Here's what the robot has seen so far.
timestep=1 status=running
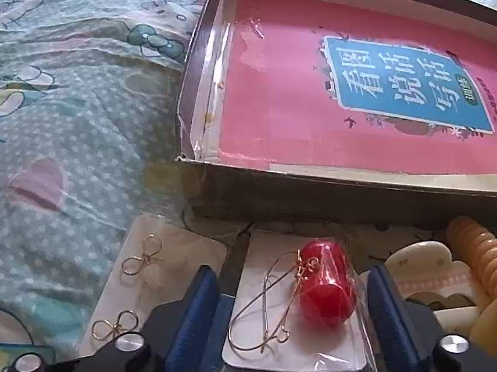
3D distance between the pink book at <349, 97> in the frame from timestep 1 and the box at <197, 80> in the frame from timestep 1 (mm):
93
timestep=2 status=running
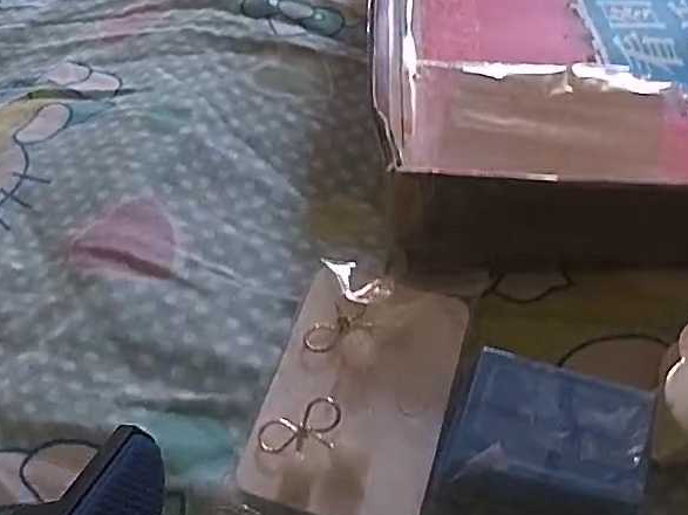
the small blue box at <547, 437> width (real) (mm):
43
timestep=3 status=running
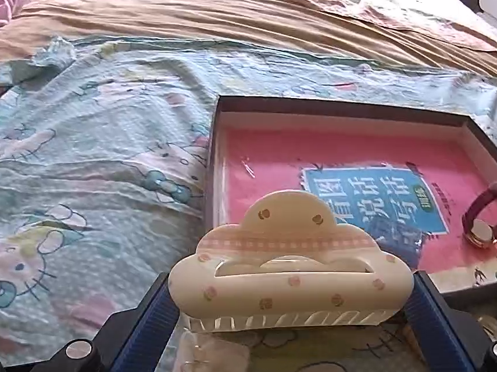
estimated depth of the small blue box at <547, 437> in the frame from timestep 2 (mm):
144
